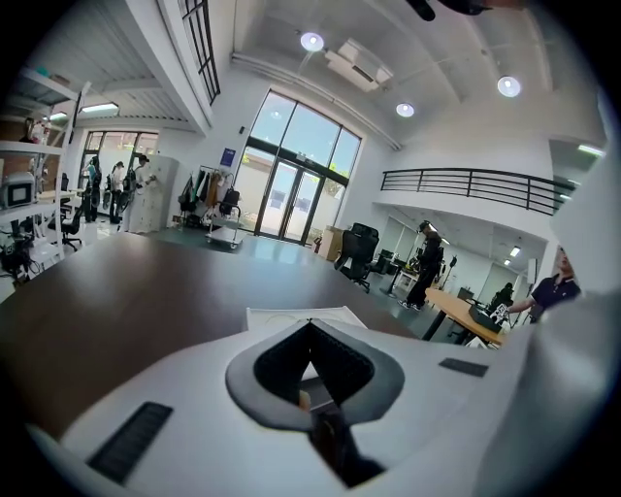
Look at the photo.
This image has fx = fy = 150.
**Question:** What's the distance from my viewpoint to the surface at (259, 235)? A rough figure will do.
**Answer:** Approx. 450 centimeters

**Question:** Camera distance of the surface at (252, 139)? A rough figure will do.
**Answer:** Approx. 346 centimeters

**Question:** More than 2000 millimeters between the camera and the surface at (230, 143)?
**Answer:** Yes

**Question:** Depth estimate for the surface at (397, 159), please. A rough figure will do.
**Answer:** Approx. 461 centimeters

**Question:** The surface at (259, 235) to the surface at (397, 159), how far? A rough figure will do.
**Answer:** Approx. 577 centimeters

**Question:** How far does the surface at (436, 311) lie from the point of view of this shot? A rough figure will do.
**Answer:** Approx. 297 centimeters

